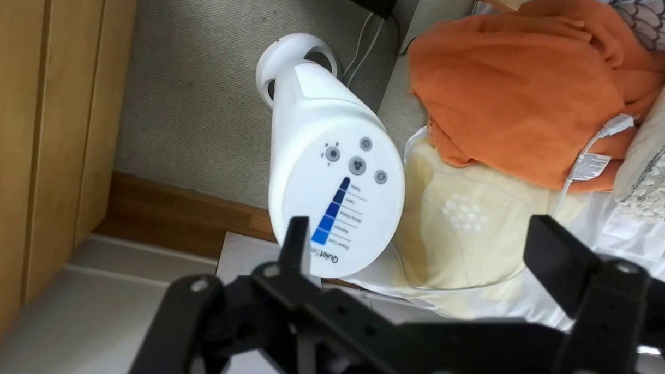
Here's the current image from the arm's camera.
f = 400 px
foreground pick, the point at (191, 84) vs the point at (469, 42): The point at (469, 42)
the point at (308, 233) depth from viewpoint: 14.4 cm
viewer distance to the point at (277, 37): 117.7 cm
